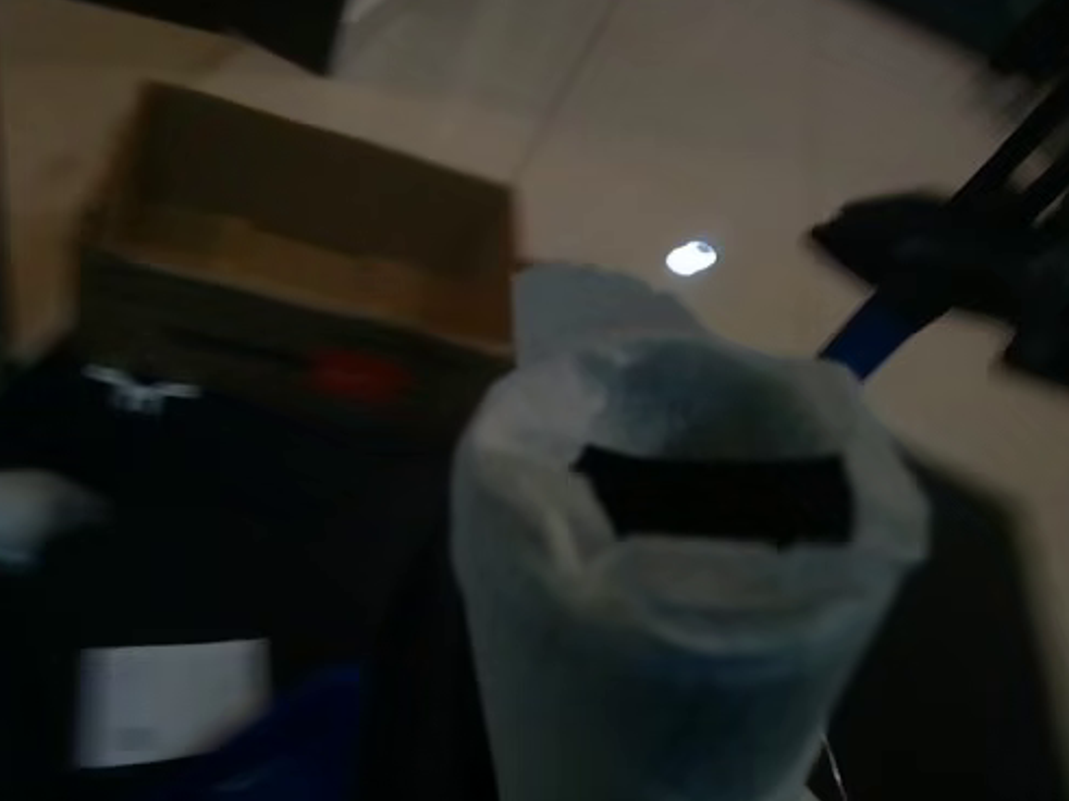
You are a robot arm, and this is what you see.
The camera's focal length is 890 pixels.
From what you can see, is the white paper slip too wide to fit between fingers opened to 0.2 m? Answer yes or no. No
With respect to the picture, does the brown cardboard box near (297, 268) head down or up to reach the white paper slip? Down
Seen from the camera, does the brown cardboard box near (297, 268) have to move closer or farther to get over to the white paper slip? Closer
